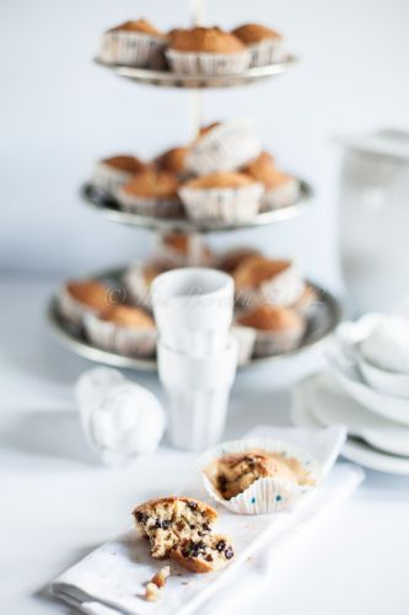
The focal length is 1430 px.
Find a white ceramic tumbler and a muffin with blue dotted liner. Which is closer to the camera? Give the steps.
White ceramic tumbler: pixel (197, 394), depth ≈ 104.4 cm
Muffin with blue dotted liner: pixel (258, 475), depth ≈ 94.6 cm
Depths: 94.6 < 104.4
Closer: muffin with blue dotted liner
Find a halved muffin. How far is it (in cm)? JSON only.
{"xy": [183, 533], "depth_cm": 90.7}
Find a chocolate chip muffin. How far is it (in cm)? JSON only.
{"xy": [253, 470], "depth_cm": 95.2}
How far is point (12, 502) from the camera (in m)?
0.98
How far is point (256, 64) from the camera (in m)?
1.16
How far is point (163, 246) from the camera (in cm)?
130.4
